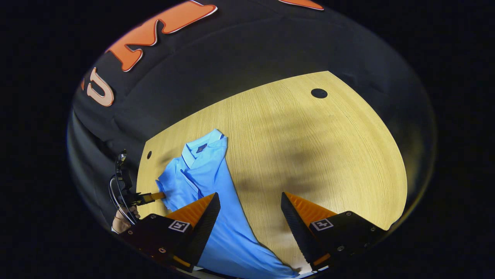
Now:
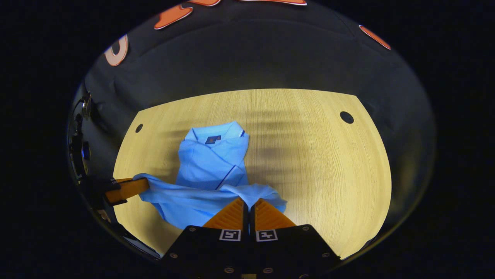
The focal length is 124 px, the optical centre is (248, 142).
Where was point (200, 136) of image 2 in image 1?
[193, 148]
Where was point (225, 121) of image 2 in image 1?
[209, 131]
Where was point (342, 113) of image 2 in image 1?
[313, 91]
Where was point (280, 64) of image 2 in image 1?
[234, 69]
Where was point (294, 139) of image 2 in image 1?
[266, 129]
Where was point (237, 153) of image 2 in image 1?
[218, 154]
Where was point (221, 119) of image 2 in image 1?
[206, 130]
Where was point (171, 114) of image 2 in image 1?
[170, 136]
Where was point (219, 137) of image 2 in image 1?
[206, 145]
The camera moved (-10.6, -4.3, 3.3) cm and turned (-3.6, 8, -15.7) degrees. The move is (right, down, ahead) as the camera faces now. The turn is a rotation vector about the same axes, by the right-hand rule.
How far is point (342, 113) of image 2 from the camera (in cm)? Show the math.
Same point in image 1: (313, 91)
Lens distortion: too large to triangulate
Estimated depth ≈ 32.7 cm
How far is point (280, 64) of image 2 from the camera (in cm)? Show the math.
Same point in image 1: (234, 69)
Lens distortion: too large to triangulate
Estimated depth ≈ 28.7 cm
